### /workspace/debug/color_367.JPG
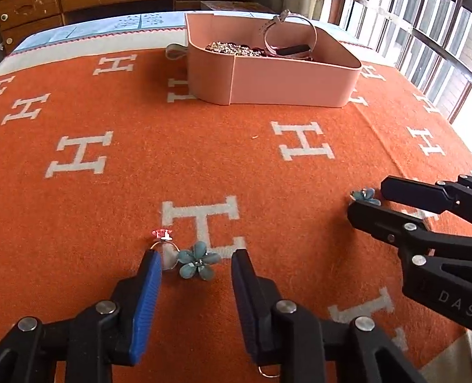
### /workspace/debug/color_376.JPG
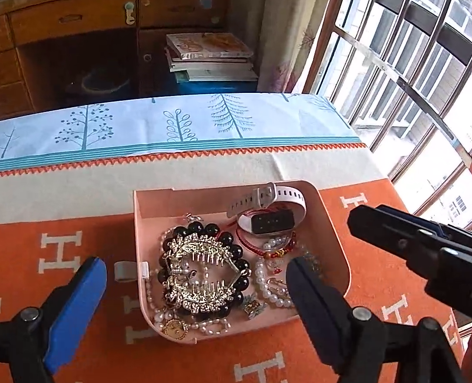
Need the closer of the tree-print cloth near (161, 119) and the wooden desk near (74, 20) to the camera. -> tree-print cloth
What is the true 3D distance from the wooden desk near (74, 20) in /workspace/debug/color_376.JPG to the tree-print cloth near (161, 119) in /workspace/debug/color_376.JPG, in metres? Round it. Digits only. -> 0.77
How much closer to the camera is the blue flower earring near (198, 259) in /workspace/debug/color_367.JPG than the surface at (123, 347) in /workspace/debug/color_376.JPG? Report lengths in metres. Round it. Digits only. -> 0.05
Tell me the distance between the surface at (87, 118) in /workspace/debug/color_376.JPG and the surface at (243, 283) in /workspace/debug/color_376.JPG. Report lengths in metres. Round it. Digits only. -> 0.31
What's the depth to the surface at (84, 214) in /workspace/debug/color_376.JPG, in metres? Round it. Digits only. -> 0.25
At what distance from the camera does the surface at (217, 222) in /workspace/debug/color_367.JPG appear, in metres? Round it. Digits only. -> 0.15
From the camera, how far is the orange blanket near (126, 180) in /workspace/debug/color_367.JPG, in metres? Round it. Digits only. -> 0.16
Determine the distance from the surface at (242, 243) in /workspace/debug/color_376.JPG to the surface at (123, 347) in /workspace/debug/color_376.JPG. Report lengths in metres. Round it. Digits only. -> 0.15
